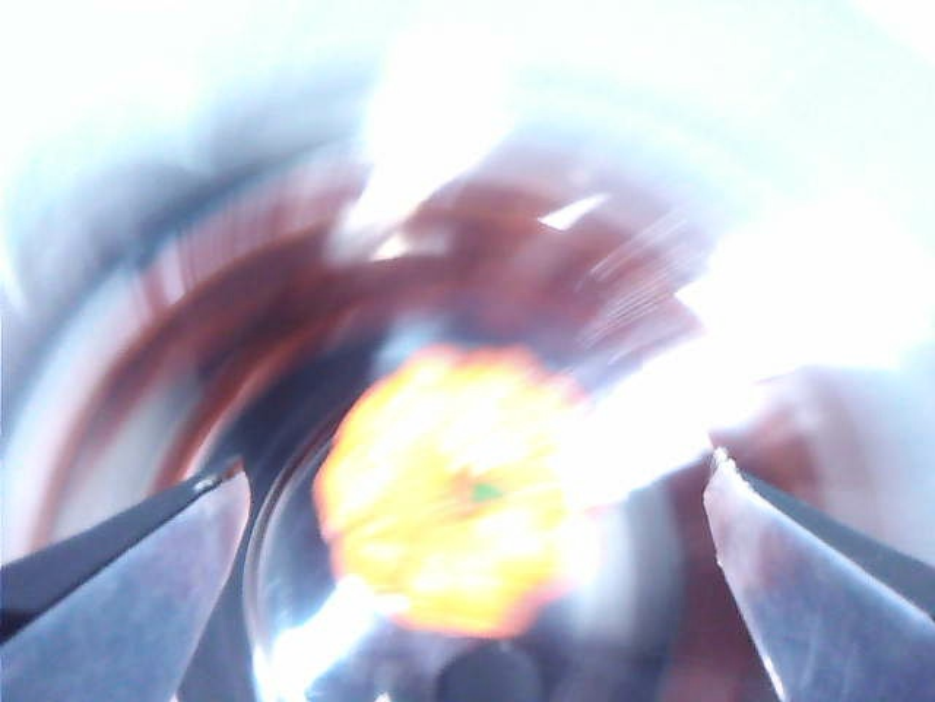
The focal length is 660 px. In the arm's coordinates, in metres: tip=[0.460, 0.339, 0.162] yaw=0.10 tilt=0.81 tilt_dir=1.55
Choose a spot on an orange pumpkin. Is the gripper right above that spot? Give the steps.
Orange pumpkin: pixel (443, 505)
Where the gripper would land: (454, 518)
Offset right in the picture ≈ -0.004 m
Offset up in the picture ≈ 0.003 m
Picture right, in the arm's axes = (cos(yaw), sin(yaw)) = (cos(0.10), sin(0.10)) = (0.995, 0.100)
Picture up, in the arm's axes = (-sin(yaw), cos(yaw)) = (-0.100, 0.995)
Move = offset right × picture right + offset up × picture up = -0.004 × (0.995, 0.100) + 0.003 × (-0.100, 0.995) = (-0.004, 0.003) m
Goal = tip + move = (0.460, 0.339) + (-0.004, 0.003) = (0.456, 0.342) m
Distance to move = √((-0.004)² + 0.003²) = 0.005 m
Lined up (within 0.02 m)? 0.005 < 0.02, so yes
